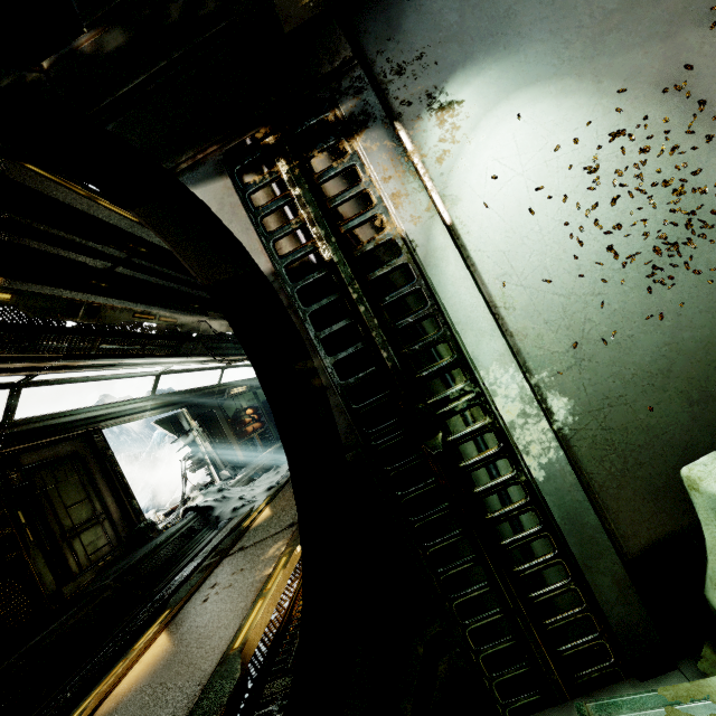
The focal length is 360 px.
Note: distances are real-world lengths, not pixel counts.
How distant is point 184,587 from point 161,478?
2077 cm

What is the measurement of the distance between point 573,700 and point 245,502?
7.91 metres

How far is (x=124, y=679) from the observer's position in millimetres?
3516

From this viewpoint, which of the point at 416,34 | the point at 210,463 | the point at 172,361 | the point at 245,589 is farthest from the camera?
the point at 210,463

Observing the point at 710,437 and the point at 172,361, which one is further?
the point at 172,361

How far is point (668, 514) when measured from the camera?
1.47 meters

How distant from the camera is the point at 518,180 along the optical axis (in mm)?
1511

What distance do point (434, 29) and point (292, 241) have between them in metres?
1.08

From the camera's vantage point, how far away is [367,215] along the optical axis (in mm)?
1584

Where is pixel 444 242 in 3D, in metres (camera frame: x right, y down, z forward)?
(0.37, -0.49, 1.52)

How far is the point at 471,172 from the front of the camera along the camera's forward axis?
1.53 m

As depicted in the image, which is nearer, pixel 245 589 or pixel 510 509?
pixel 510 509

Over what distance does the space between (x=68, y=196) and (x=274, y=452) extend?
435 inches

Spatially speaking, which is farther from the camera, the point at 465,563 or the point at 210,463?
the point at 210,463

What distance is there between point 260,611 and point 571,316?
3.70 metres

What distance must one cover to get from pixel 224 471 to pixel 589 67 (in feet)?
40.0

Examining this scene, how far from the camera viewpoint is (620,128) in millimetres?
1464

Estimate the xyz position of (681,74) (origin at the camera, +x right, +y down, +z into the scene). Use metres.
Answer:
(1.30, -1.14, 1.44)

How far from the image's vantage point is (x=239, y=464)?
12.6m

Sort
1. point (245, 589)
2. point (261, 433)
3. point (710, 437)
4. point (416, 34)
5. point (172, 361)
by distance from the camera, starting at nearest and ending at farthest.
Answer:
point (710, 437)
point (416, 34)
point (245, 589)
point (172, 361)
point (261, 433)

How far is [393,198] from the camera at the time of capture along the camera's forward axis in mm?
1541

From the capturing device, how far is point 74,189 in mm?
3676

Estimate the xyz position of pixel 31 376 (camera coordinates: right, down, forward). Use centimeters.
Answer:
(-544, 31, 598)
